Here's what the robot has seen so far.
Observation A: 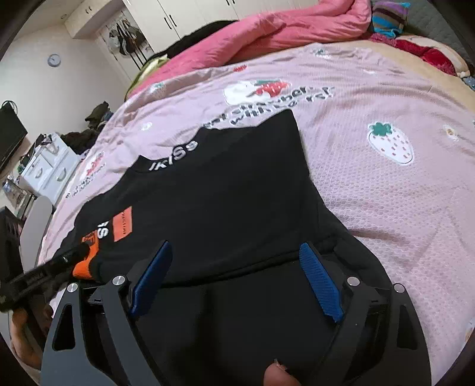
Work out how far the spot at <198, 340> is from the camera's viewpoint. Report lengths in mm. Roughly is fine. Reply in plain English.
In camera coordinates, the spot at <198, 340> has a depth of 104 millimetres.

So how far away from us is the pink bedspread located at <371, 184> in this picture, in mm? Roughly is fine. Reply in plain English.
Seen from the camera, the pink bedspread located at <371, 184> lies at a depth of 137 millimetres.

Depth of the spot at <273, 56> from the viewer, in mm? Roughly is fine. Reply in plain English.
From where the picture was taken, the spot at <273, 56> is about 499 millimetres away.

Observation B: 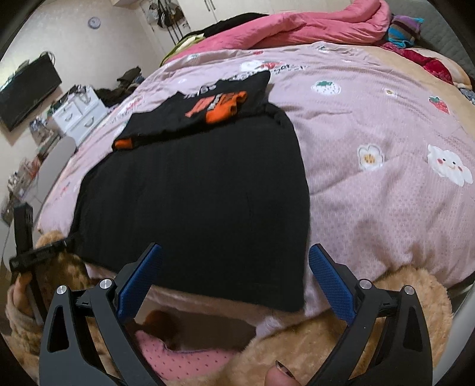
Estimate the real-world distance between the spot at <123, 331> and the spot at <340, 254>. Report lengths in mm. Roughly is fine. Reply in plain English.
The distance separating the spot at <123, 331> and the spot at <340, 254> is roughly 131 millimetres.

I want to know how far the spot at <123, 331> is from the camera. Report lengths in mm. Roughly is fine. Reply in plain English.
The depth of the spot at <123, 331> is 40 millimetres.

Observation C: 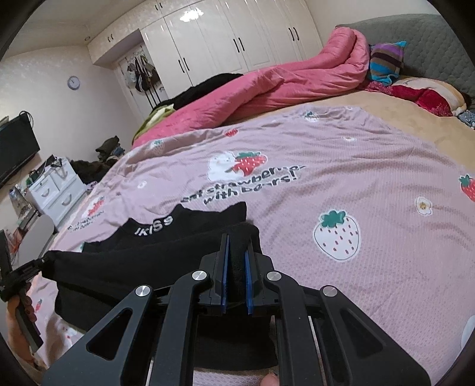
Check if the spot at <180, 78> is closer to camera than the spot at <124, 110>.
Yes.

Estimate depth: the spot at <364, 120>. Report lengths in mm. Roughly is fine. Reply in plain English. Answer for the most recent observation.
The estimated depth of the spot at <364, 120> from the camera is 395 millimetres.

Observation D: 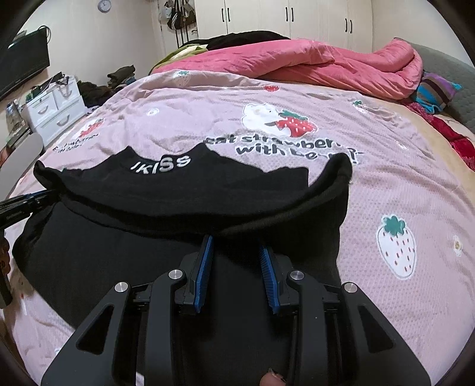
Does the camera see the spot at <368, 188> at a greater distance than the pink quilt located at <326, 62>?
No.

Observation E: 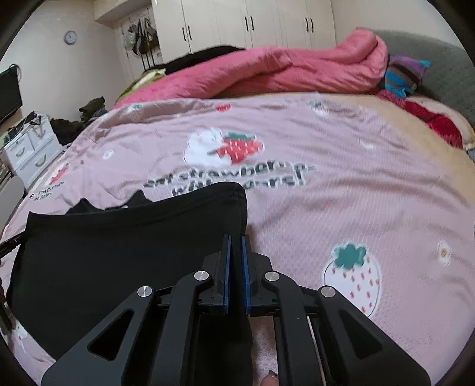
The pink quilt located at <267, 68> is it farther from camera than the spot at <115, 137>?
Yes.

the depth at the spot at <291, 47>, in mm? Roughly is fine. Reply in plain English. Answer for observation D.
From the lens, the spot at <291, 47> is about 542 millimetres away.

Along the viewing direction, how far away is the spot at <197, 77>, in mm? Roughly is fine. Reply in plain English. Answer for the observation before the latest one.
Relative to the camera, the spot at <197, 77> sits at a depth of 497 millimetres.

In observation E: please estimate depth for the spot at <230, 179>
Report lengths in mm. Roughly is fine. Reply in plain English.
Measured from the camera, the spot at <230, 179> is 244 millimetres away.

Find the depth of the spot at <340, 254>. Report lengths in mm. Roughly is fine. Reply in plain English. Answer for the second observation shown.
Along the camera's viewing axis, the spot at <340, 254> is 108 millimetres out.

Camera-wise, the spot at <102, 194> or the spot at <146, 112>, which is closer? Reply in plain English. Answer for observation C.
Of the spot at <102, 194> and the spot at <146, 112>, nearest the camera position is the spot at <102, 194>.

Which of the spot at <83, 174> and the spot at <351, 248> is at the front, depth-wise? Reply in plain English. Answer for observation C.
In the comparison between the spot at <83, 174> and the spot at <351, 248>, the closer to the camera is the spot at <351, 248>.

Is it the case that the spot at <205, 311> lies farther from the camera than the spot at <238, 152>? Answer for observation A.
No.

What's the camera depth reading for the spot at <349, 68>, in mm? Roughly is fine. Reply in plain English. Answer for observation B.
The spot at <349, 68> lies at roughly 307 millimetres from the camera.

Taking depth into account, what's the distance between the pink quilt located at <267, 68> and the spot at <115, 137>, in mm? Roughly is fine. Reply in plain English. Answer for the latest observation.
Straight-line distance, the pink quilt located at <267, 68> to the spot at <115, 137>: 648 millimetres.

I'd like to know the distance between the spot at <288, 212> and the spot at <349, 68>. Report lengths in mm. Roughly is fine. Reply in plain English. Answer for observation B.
The segment joining the spot at <288, 212> and the spot at <349, 68> has a length of 445 millimetres.

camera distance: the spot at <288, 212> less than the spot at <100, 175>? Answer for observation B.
Yes.

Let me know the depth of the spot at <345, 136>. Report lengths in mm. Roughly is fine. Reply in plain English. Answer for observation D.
From the lens, the spot at <345, 136> is about 272 millimetres away.

